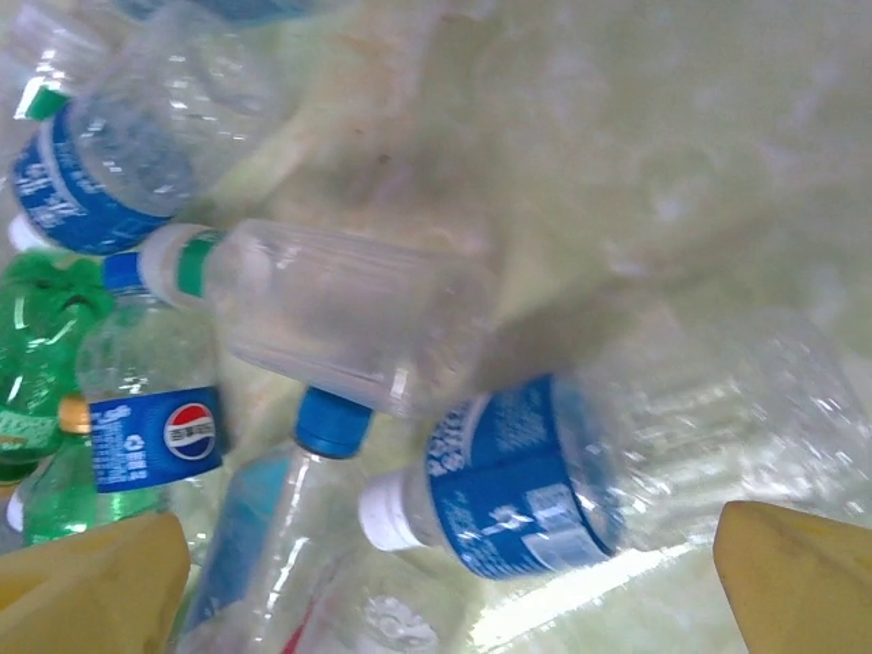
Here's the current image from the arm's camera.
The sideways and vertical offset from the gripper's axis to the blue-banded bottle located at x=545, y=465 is 2.9 cm right and 2.9 cm down.
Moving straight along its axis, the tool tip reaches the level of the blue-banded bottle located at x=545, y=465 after 5.5 cm.
